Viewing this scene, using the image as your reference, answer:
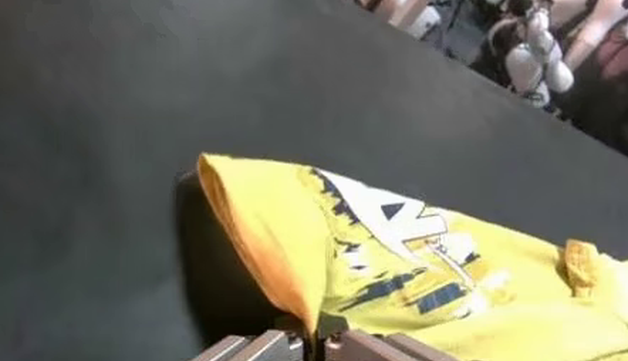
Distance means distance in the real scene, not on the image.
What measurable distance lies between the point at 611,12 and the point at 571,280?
188.7 cm

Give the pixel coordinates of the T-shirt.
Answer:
(276, 242)

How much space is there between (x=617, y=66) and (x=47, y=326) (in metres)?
3.687

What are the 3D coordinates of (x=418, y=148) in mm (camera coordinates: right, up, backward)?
(96, 29, -441)

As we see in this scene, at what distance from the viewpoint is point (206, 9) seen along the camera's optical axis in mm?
377

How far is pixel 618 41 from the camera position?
308.6 cm

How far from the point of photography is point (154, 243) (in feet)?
0.716

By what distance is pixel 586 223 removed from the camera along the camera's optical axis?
0.575 meters

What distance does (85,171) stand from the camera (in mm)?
221

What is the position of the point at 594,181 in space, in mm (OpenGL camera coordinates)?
(409, -2, -700)

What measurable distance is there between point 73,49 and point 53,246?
0.436 ft

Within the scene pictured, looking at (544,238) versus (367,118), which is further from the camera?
(544,238)

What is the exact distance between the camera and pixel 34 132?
21.8cm

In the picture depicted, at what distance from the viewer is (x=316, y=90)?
398 mm

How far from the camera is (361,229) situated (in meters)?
0.282

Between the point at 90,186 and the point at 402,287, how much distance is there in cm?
17.6

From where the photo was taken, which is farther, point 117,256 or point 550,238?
point 550,238

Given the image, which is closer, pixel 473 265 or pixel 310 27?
pixel 473 265
